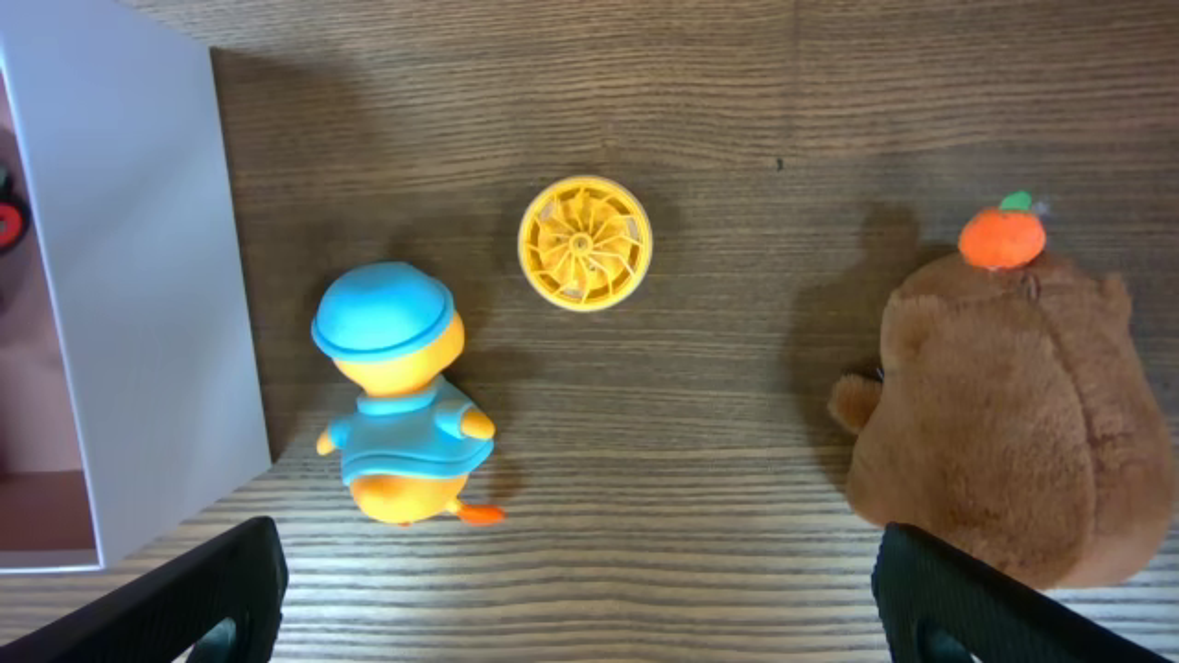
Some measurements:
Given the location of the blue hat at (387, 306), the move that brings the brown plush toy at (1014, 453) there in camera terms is 19.8 centimeters to the left, 4.5 centimeters up and 4.3 centimeters forward.
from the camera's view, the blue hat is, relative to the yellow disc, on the left.
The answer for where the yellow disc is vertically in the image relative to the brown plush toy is up.
